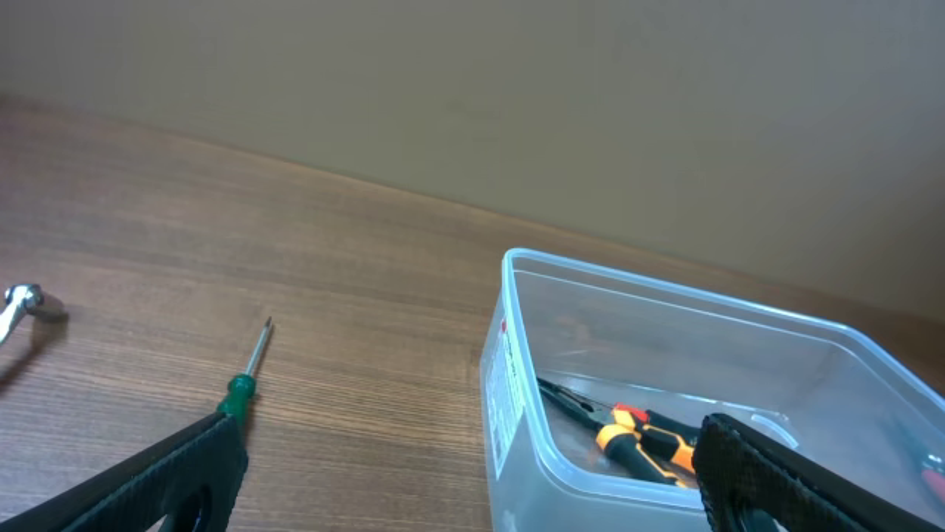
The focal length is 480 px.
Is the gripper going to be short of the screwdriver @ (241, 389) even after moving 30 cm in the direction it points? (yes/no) No
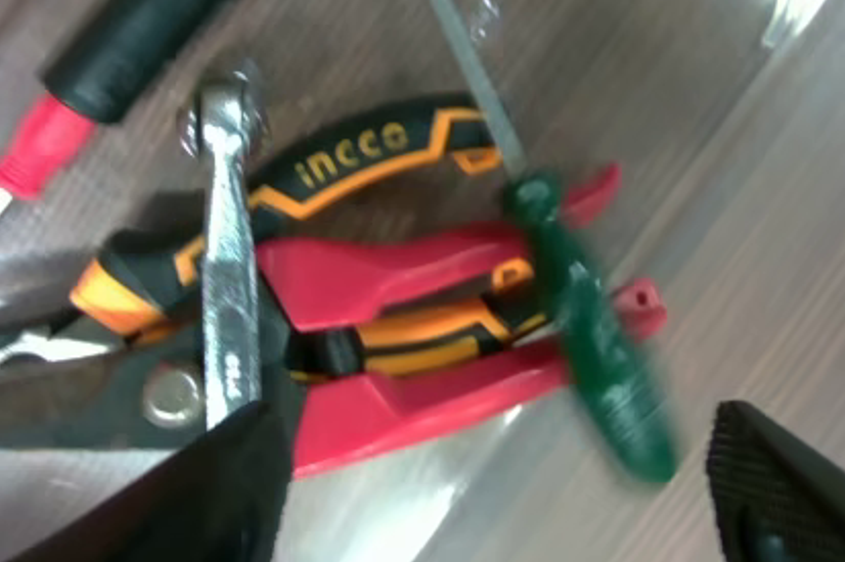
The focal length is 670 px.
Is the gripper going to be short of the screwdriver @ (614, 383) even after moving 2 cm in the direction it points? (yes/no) Yes
